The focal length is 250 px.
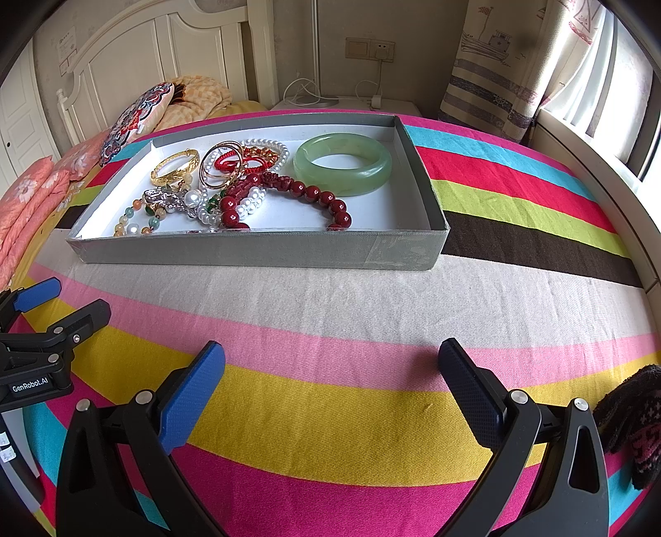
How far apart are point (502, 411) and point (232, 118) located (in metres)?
0.422

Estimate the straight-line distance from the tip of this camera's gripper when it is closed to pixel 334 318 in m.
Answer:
0.015

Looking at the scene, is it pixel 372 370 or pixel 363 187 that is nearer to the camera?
pixel 372 370

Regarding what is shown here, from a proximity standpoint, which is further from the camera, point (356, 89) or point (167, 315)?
point (356, 89)

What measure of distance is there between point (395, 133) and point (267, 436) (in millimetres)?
260

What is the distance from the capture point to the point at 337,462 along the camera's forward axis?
8.7 centimetres

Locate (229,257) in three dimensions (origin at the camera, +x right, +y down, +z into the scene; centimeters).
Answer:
(-5.8, -1.0, 14.0)

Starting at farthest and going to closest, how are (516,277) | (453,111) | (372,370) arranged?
1. (453,111)
2. (516,277)
3. (372,370)

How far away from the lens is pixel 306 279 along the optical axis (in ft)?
0.462

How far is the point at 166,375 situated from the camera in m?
0.107

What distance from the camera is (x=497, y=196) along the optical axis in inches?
7.41

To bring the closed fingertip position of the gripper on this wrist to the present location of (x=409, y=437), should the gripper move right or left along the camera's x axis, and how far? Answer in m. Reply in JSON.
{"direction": "right", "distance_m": 0.034}

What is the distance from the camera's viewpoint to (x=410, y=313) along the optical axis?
127 millimetres

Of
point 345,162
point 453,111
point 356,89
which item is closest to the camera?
point 345,162

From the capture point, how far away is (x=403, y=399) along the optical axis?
10.2cm

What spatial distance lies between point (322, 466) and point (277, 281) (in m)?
0.098

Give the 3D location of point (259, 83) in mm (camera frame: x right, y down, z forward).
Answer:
(-264, -724, 735)

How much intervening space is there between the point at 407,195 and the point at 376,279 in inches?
2.89

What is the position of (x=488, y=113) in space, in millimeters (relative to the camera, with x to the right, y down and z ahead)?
(421, -426, 472)

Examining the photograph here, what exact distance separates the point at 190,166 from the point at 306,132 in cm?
12.5

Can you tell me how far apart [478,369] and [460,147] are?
10.58 inches

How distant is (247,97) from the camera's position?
81.2cm

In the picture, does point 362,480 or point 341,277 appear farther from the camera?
point 341,277

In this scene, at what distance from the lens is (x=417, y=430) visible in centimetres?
9.3

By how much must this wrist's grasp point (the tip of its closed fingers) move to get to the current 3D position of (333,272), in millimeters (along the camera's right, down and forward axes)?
(1, -38, 14)

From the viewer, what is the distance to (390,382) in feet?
0.351

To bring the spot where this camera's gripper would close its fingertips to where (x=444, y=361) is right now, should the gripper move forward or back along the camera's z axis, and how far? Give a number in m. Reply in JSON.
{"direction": "back", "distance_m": 0.027}
